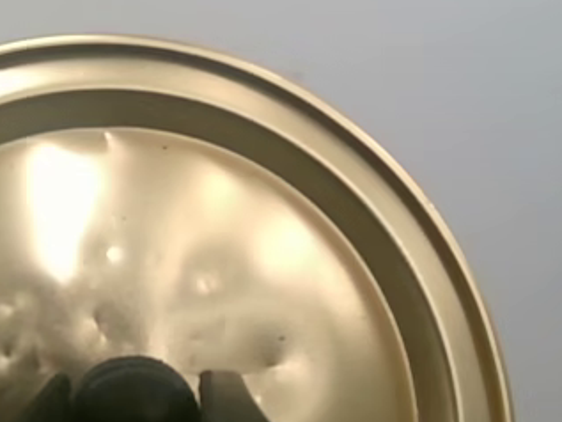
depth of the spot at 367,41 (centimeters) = 33.6
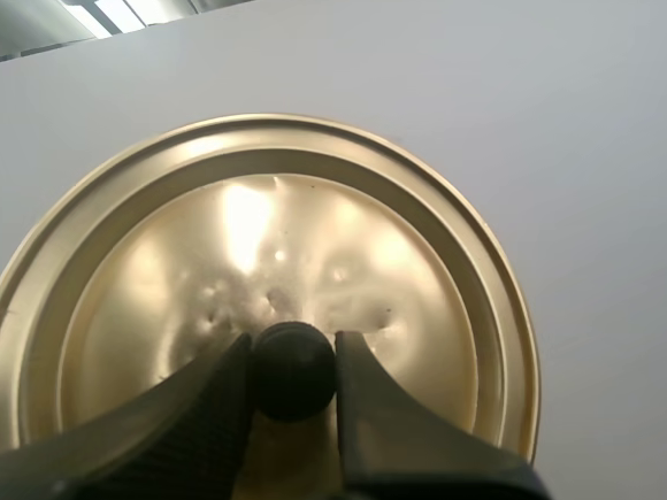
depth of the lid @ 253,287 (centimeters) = 14.3
